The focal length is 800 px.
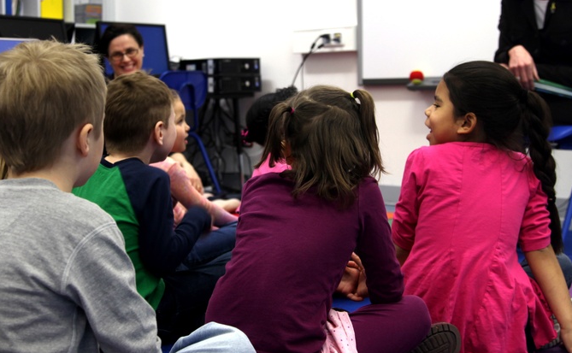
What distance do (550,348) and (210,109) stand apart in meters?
3.97

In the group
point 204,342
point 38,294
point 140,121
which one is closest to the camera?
point 38,294

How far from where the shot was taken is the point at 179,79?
4662 millimetres

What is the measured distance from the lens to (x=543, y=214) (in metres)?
1.91

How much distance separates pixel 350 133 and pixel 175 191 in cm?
74

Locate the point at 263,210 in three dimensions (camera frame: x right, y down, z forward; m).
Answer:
(-0.04, 0.07, 1.56)

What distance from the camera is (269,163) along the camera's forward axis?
5.43 feet

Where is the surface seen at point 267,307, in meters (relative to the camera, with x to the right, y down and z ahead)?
(-0.03, 0.24, 1.48)

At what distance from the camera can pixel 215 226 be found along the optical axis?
7.98 ft

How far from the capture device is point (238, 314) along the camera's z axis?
4.93 ft

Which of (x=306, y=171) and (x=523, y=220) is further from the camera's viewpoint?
(x=523, y=220)

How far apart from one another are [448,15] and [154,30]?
201 cm

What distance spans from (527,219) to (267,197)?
0.69 m

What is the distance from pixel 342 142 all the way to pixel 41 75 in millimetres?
658

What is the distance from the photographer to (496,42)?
13.9 ft

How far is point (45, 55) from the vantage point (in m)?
1.10

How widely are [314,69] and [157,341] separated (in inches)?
163

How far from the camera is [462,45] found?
14.4ft

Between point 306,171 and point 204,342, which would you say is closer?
point 204,342

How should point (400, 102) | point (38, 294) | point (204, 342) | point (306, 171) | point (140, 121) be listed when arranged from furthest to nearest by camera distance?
point (400, 102) → point (140, 121) → point (306, 171) → point (204, 342) → point (38, 294)

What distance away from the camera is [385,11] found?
4.72m

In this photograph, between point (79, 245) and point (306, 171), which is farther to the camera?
point (306, 171)

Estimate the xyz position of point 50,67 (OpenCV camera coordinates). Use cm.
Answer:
(-32, -15, 108)
